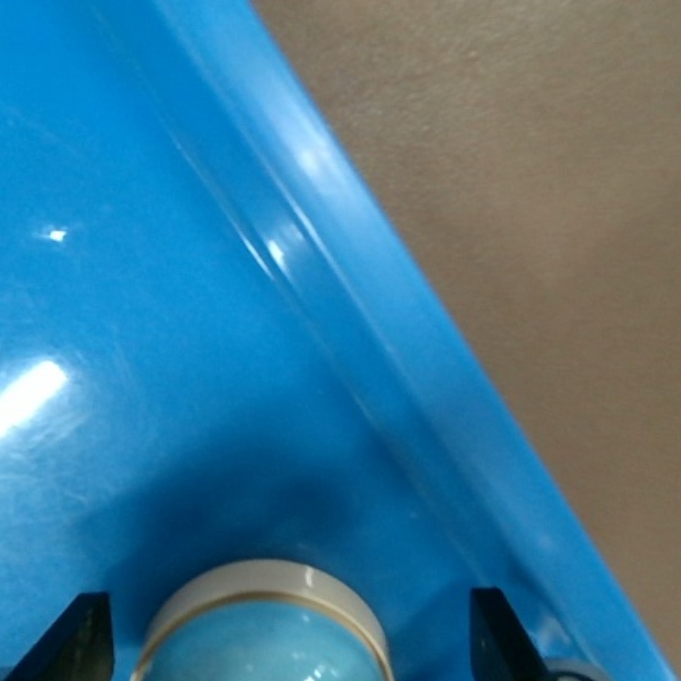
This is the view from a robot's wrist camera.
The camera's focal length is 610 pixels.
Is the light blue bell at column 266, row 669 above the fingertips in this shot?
no
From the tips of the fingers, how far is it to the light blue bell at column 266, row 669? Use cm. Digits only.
3.4
